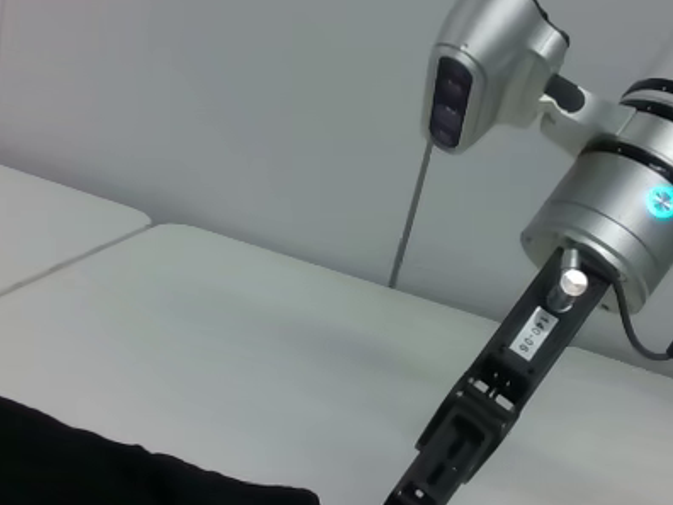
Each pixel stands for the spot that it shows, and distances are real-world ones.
<question>What's the spatial distance between the point at (553, 90) and the point at (641, 104)? Use a full sentence.</question>
<answer>In the real scene, the point at (553, 90) and the point at (641, 104) are separated by 0.040 metres, point to point.</answer>
<question>The point at (388, 308) — depth? Use a full sentence.</question>
<answer>In this image, the depth of the point at (388, 308) is roughly 0.795 metres.</answer>
<question>Of the two, the point at (641, 104) and the point at (668, 459), which one is farther back? Use a full sentence.</question>
<answer>Of the point at (641, 104) and the point at (668, 459), the one farther from the camera is the point at (668, 459).</answer>
<question>Say the depth of the point at (191, 257). Use a full sentence.</question>
<answer>From the viewpoint of this photo, the point at (191, 257) is 0.797 metres away.</answer>
<question>Judging by depth only, is the point at (553, 90) nearer to the viewer than the point at (333, 51)?</question>
<answer>yes</answer>
